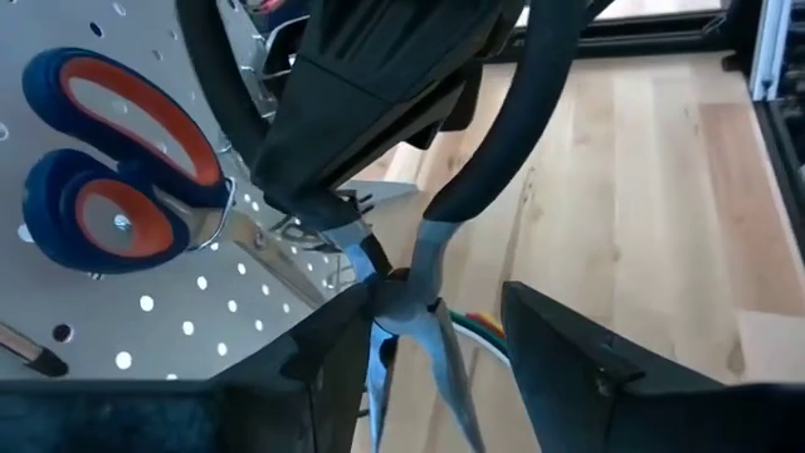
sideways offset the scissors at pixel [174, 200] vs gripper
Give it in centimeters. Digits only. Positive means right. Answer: -10.5
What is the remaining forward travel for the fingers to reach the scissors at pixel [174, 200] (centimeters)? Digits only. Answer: 6.4
